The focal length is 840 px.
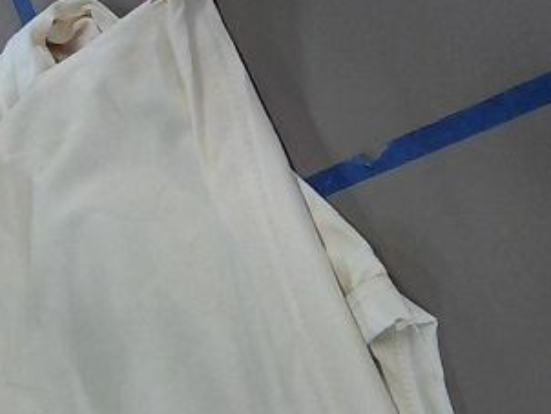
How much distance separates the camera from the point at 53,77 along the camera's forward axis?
354 millimetres

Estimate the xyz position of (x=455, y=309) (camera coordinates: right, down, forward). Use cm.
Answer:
(6.4, 3.6, 31.0)

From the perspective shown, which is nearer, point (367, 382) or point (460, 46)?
point (460, 46)

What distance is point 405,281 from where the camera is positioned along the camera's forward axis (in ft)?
1.040

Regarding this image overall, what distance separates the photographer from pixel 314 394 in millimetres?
329

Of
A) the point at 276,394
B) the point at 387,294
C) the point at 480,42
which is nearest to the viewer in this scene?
the point at 480,42

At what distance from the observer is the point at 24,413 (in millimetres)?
394

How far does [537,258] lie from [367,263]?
6.0 cm

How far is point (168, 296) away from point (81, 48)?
0.111 m

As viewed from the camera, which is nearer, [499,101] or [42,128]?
[499,101]

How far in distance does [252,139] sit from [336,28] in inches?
2.09

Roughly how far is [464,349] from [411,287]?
0.028 meters

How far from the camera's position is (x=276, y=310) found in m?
0.330

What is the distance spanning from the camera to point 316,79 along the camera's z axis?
0.318 m

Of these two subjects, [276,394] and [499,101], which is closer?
[499,101]

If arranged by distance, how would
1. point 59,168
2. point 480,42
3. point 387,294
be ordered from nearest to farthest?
point 480,42 < point 387,294 < point 59,168

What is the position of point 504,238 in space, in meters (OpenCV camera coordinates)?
(0.079, 0.010, 0.296)

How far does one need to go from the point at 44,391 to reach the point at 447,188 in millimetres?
207

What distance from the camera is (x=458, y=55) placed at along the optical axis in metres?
0.290

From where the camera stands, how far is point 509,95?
28.4 cm

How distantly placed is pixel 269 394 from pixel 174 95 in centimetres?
12.3

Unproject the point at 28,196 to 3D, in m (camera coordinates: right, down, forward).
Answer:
(-0.110, -0.005, 0.375)

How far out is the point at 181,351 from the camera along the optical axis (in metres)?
0.354
